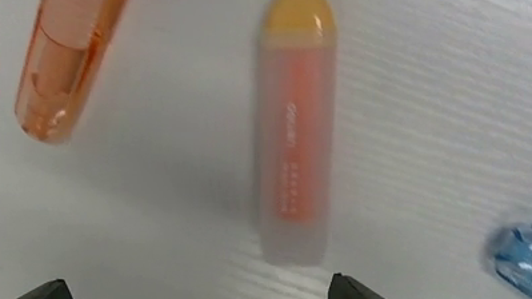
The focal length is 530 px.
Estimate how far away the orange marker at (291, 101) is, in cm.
17.4
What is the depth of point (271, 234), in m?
0.19
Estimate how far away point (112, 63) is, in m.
0.19
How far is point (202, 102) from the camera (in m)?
0.18
